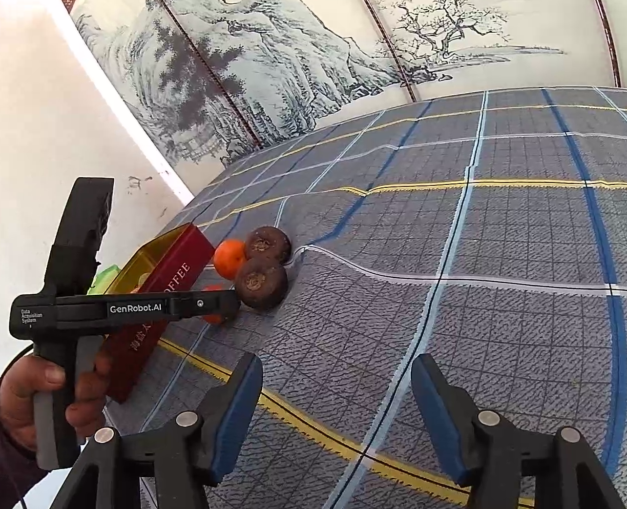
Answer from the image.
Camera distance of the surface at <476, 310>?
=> Close to 139 mm.
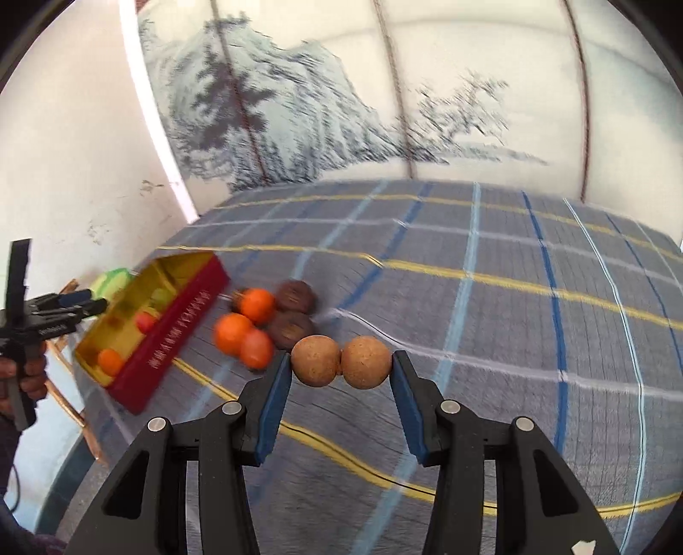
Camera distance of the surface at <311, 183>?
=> Close to 670 mm.
